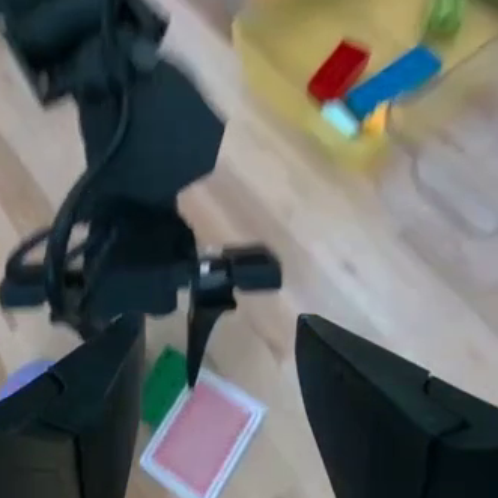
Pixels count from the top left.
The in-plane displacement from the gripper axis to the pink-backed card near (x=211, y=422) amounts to 17 mm to the right and 213 mm down.
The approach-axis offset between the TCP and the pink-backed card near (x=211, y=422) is 222 mm.
